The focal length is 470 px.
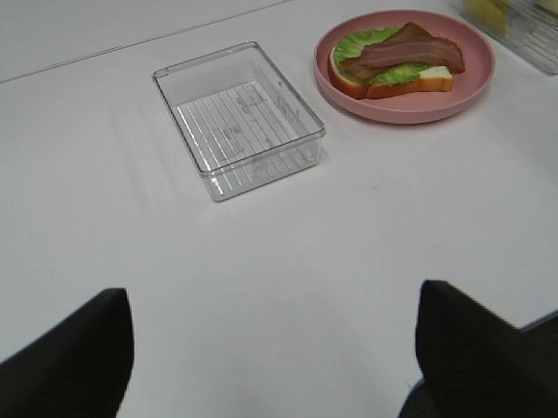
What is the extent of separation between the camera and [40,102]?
60.3 centimetres

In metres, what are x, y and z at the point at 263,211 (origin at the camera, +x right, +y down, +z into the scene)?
(-0.015, 0.002, 0.466)

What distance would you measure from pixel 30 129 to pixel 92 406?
1.825ft

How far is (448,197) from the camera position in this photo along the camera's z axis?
462 mm

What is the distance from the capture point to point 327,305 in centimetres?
39.7

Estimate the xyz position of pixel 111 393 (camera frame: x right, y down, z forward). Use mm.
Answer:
(-37, 41, 107)

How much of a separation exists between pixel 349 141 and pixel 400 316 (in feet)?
0.69

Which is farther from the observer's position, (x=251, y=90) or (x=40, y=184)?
(x=251, y=90)

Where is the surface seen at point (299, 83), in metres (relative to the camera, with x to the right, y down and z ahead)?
(0.025, -0.159, 0.595)

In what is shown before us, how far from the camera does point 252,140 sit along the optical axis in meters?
0.53

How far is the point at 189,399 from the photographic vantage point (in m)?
0.35

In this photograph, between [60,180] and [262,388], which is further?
[60,180]

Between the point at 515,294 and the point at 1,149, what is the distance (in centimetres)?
55.5

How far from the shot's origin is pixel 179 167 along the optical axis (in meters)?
0.51

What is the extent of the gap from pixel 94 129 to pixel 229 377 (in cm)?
34.8

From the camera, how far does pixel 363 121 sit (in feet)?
1.78

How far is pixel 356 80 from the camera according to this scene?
1.794 ft

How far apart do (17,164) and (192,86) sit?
217 mm

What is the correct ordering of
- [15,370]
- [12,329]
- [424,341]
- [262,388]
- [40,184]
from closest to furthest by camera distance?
1. [15,370]
2. [424,341]
3. [262,388]
4. [12,329]
5. [40,184]

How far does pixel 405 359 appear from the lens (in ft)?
1.20

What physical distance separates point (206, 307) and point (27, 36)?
56.1cm

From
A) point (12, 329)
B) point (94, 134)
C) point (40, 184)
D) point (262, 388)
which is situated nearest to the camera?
point (262, 388)

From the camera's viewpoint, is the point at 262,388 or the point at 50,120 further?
the point at 50,120
